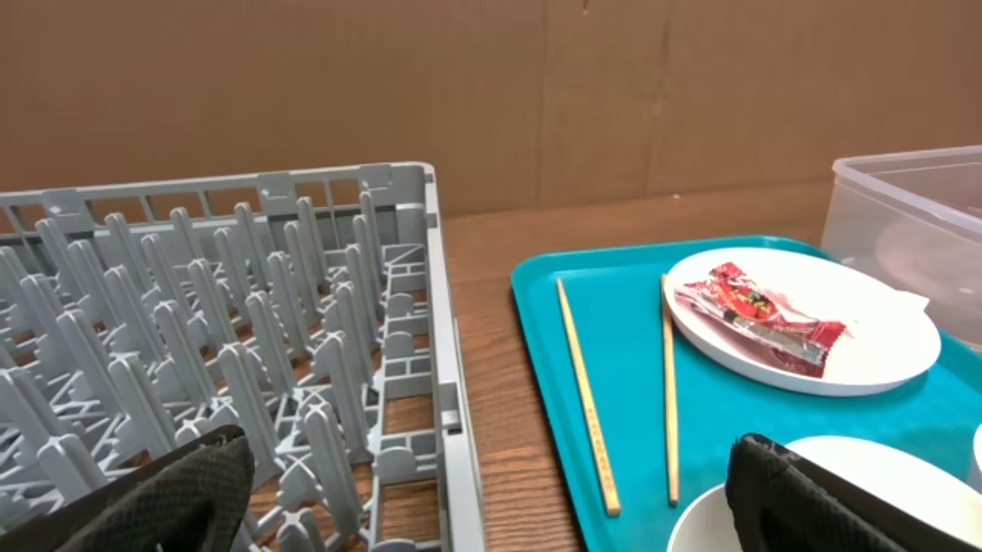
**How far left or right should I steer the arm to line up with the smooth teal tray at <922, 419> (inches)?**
right: 10.6 in

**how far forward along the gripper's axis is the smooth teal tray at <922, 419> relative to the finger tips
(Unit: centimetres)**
around 16.9 cm

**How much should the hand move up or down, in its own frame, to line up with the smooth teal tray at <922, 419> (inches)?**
down: 5.7 in

